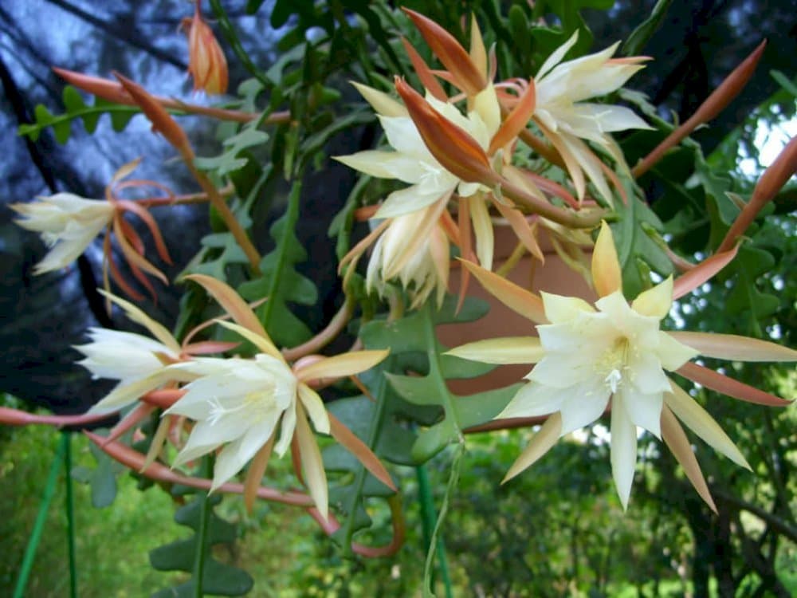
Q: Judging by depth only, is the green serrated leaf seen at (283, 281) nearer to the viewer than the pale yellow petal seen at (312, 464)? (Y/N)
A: N.
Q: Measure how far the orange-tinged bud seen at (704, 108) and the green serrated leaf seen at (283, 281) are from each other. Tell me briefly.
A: About 30 cm apart.
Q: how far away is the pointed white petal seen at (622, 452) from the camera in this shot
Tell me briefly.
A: 53 cm.
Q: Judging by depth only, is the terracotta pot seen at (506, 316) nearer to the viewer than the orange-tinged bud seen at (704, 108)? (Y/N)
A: N.
